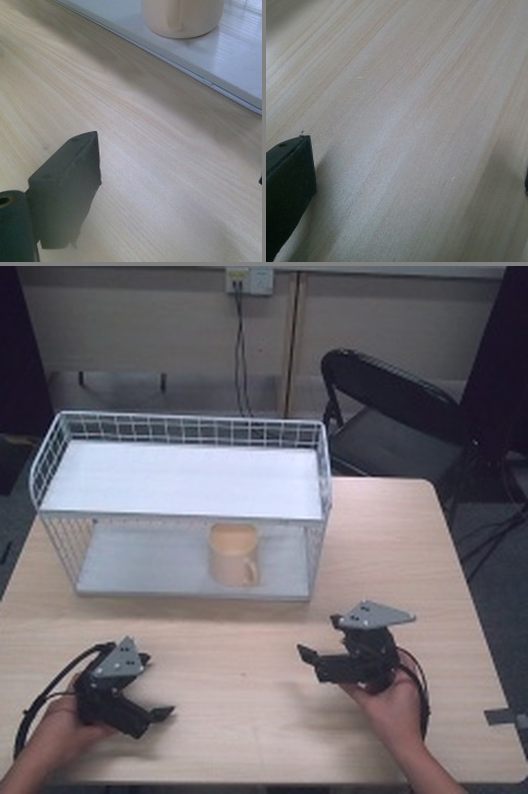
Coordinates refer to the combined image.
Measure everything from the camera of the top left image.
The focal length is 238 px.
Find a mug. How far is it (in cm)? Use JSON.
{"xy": [181, 16], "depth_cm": 21.4}
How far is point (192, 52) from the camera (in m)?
0.223
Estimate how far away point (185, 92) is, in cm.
21.5
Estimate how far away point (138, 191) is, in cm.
15.8
